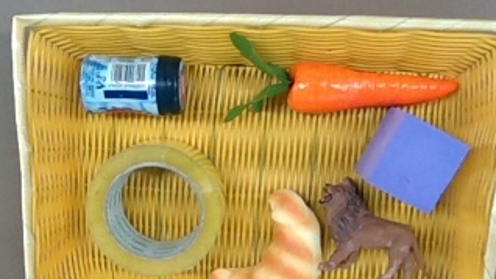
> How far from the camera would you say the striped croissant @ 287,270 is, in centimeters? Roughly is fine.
About 51 centimeters
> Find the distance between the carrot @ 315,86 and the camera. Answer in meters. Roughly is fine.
About 0.48 meters
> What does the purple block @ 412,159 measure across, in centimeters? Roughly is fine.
About 7 centimeters
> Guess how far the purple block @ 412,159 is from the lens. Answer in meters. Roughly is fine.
About 0.46 meters
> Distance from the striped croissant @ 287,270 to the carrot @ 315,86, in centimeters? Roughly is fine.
About 15 centimeters
